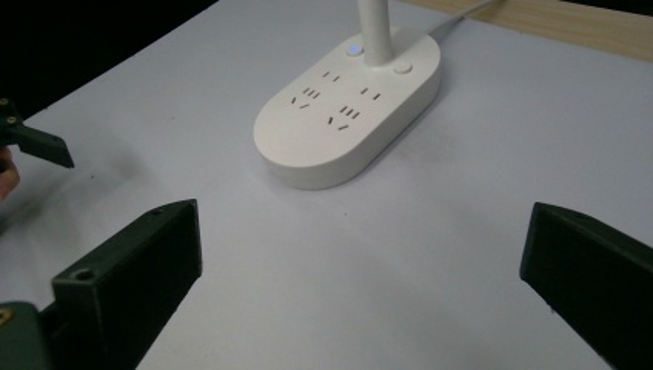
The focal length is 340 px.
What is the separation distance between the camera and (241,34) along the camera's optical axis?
42.5cm

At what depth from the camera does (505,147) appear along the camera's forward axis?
239mm

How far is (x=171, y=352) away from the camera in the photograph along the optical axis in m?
0.21

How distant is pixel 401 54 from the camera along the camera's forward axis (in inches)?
11.03

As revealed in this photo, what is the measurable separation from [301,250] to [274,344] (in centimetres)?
6.1

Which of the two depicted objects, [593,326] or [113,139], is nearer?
[593,326]

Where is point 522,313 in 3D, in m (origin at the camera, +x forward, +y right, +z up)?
(0.177, 0.105, -0.069)

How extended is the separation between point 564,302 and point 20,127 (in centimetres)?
34.8

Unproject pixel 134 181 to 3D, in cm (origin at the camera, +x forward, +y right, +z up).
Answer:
(31.2, -17.9, 0.3)

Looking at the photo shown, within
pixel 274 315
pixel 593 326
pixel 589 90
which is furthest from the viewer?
pixel 589 90

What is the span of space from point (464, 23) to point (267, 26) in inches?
9.21

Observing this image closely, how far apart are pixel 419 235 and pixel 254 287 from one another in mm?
114

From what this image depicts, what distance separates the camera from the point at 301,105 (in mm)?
272

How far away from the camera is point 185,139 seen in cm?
33.0

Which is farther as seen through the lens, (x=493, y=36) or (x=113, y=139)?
(x=113, y=139)

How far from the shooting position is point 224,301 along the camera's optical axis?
0.22 m

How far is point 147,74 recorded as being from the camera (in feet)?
1.39
